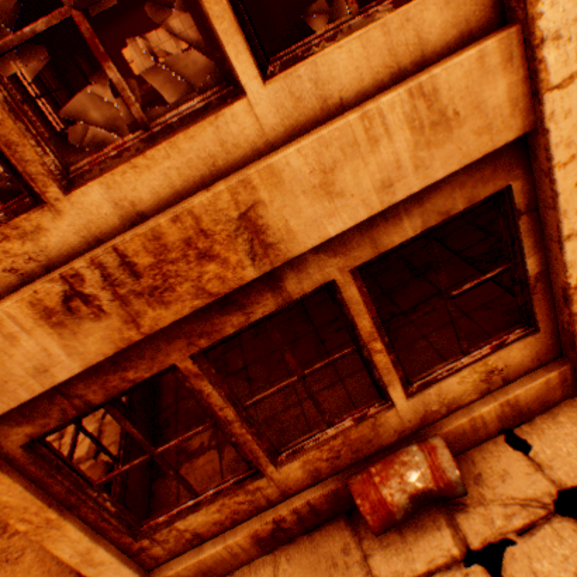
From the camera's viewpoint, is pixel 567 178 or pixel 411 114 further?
pixel 567 178

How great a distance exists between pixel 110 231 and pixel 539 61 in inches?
114

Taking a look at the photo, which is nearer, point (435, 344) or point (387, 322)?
point (435, 344)

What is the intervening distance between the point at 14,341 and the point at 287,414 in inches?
126

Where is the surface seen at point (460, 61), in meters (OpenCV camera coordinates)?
(1.06, -1.40, 2.76)

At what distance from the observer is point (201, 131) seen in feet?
8.95

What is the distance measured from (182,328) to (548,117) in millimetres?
2904

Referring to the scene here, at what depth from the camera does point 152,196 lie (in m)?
2.84

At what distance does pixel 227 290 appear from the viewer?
3.13 m

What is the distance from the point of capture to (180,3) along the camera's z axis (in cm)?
2283

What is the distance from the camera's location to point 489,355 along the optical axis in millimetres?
4210

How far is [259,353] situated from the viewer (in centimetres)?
647

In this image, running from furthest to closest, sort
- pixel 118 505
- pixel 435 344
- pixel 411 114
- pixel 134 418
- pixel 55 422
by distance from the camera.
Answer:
pixel 134 418, pixel 435 344, pixel 118 505, pixel 55 422, pixel 411 114

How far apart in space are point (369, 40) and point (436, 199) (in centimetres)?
120

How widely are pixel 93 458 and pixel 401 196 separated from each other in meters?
6.20

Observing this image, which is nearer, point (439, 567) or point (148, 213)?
point (148, 213)

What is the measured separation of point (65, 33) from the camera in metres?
13.1

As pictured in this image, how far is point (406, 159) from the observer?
2977mm

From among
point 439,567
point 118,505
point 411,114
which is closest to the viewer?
point 411,114

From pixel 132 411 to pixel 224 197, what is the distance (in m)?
4.06

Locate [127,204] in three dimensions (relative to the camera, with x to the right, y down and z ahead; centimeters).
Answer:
(-102, -53, 283)

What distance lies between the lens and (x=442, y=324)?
5395mm

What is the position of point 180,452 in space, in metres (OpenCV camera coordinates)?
(-1.34, 2.03, 5.61)
